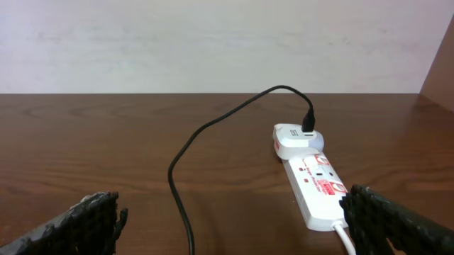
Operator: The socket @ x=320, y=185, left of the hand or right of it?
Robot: right
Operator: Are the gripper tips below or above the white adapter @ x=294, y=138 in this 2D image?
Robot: below
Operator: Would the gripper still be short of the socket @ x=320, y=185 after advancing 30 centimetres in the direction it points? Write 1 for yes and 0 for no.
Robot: 0
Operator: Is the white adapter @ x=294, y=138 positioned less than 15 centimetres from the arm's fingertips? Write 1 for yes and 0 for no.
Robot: 0
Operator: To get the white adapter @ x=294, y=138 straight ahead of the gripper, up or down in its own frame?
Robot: down
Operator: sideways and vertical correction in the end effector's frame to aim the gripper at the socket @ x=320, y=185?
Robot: right: 12.4 centimetres / down: 12.4 centimetres
